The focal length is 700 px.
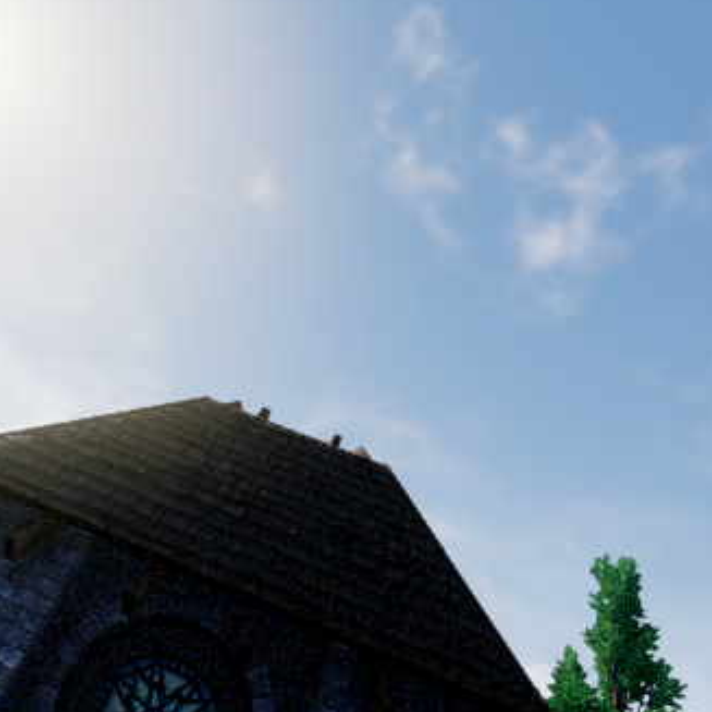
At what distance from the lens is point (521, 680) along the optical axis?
727 centimetres

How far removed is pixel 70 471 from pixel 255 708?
10.9ft

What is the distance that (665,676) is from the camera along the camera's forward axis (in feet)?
35.4

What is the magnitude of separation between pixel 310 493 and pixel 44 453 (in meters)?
3.43

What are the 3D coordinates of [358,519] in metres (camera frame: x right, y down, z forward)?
(-0.05, 2.13, 8.94)

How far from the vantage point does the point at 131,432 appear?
9.01 m

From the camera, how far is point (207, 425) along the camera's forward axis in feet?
32.5

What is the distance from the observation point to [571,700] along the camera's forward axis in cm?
1018

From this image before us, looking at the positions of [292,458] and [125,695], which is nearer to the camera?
[125,695]

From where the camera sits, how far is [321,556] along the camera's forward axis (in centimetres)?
800

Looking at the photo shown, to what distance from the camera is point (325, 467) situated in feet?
32.5

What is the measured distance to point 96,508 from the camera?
7331 millimetres

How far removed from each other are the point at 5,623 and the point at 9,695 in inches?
27.6

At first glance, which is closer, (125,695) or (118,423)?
(125,695)

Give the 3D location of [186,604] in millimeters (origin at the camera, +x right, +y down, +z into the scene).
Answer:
(-1882, 2751, 7308)

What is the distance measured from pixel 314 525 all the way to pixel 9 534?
11.6ft

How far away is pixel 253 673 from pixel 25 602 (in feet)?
8.18

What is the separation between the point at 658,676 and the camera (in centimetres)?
1074

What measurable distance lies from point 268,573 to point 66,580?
2.17 metres

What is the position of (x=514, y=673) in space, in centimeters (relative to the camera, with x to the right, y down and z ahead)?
(152, 326, 734)

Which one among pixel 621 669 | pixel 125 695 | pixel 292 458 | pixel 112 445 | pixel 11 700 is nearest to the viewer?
pixel 11 700

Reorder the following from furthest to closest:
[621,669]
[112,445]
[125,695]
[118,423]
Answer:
[621,669] > [118,423] > [112,445] > [125,695]

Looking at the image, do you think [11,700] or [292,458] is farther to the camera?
[292,458]
